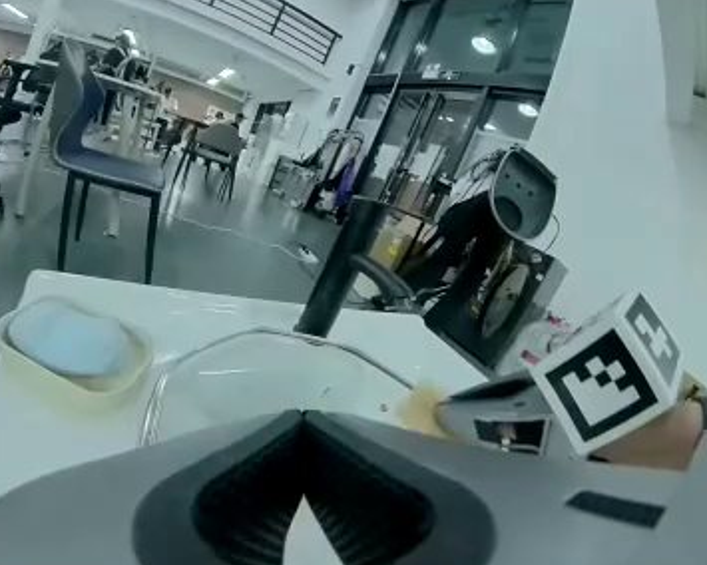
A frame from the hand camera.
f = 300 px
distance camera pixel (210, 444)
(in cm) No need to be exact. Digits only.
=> 7
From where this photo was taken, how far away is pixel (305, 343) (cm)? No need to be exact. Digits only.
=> 32
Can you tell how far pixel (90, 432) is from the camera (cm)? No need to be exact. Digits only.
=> 12
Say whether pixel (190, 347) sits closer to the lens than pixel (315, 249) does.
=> yes
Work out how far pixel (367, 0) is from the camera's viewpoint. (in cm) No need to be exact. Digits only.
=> 395
